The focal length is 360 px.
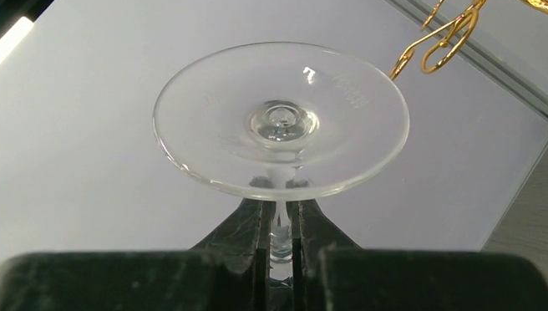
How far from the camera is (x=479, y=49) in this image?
71.5cm

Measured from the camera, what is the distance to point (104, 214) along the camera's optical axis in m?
0.682

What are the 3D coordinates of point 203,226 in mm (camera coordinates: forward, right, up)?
(683, -131, -133)

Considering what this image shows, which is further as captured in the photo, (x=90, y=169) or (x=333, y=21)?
(x=333, y=21)

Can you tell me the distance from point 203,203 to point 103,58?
343 mm

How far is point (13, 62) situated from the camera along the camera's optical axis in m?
0.704

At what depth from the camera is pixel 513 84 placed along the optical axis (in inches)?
28.19

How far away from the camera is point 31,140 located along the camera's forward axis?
2.268ft

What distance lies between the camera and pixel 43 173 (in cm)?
68.6

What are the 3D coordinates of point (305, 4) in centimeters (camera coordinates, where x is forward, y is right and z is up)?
(73.5, 6.5, 31.0)

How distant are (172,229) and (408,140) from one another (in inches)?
19.19

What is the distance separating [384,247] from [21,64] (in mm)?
779

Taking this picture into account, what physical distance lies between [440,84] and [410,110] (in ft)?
0.289

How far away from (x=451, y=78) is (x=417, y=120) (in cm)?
12.0

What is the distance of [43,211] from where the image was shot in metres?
0.680

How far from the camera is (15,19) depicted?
2.006m

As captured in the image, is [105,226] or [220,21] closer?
[105,226]

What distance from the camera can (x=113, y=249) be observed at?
2.219ft

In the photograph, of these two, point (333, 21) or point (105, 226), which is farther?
point (333, 21)

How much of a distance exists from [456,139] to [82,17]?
782 millimetres

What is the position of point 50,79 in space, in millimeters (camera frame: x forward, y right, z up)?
(703, -426, 145)
